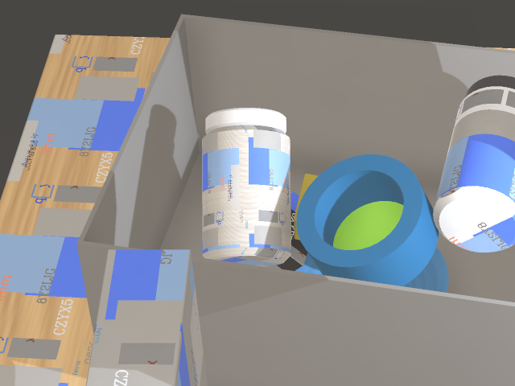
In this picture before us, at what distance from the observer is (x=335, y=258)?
1.348m

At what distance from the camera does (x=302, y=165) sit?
1.634 meters

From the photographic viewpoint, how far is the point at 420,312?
1.293 metres

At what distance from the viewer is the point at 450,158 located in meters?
1.387

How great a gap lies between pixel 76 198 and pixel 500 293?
41.9cm

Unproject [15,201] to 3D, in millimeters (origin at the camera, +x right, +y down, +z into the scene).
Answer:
(-233, 8, 1627)

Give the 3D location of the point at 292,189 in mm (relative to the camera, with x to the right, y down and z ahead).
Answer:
(33, -3, 1611)

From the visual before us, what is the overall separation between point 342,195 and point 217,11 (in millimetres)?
1912

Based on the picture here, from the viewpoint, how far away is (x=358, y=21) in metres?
3.231

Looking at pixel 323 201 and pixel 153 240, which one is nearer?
pixel 323 201

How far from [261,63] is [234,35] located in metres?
0.038

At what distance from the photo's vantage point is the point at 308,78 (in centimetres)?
155.5

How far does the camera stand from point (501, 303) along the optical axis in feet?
4.153

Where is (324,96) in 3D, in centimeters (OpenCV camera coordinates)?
(6.2, -9.0, 156.5)

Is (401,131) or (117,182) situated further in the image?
(401,131)

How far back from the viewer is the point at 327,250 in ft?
4.446

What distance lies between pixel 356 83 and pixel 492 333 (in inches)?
13.44

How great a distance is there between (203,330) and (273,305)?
7.4cm

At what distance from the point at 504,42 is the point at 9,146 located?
938 millimetres

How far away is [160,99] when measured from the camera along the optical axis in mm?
1501

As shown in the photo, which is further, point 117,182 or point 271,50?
point 271,50
